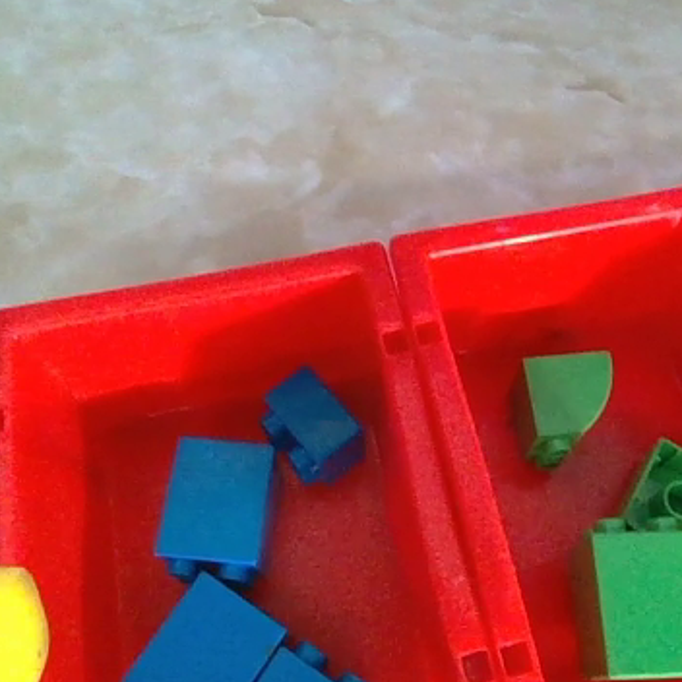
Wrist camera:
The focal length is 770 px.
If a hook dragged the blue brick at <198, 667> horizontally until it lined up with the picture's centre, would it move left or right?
right
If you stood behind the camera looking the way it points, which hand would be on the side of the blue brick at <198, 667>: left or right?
left
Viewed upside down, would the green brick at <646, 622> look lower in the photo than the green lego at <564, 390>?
no
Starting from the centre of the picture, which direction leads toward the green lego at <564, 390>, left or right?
right
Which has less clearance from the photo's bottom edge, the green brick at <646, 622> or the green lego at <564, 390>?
the green brick
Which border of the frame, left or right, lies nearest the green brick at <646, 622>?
right
